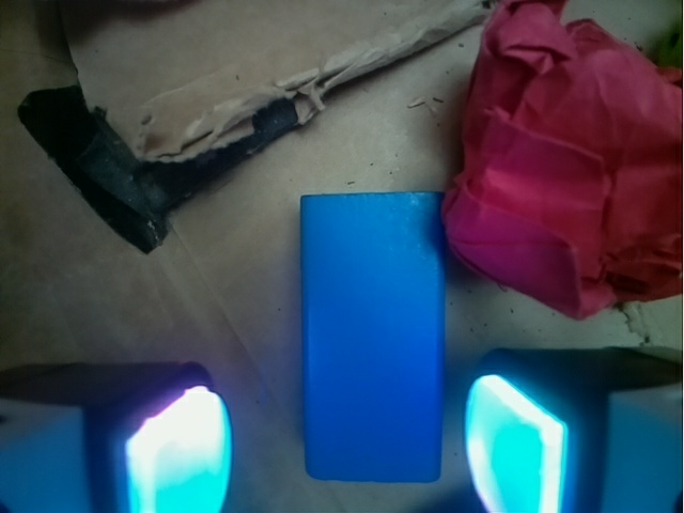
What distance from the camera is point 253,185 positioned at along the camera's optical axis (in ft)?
0.302

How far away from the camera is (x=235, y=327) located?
0.093 m

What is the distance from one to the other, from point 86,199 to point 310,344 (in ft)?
0.218

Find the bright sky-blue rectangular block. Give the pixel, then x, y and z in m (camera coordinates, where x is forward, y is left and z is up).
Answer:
[372, 336], at (0.075, -0.010, -0.016)

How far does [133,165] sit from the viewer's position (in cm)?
8.4

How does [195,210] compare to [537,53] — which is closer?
[537,53]

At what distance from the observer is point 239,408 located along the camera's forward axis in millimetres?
92

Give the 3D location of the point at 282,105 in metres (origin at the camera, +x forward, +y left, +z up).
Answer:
(0.079, 0.009, 0.035)

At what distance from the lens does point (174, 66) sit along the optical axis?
85 millimetres

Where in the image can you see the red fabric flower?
(566, 172)

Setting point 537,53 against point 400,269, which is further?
point 400,269

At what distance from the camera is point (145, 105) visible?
82 mm

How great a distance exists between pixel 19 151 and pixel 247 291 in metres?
0.064

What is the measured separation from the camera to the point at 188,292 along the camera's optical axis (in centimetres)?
9.3

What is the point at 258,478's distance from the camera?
91 millimetres

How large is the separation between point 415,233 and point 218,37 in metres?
0.069

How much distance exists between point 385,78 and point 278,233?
0.048 metres

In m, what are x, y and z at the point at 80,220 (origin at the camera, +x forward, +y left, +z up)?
(0.083, 0.060, 0.010)

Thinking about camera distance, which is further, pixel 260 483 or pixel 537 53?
pixel 260 483
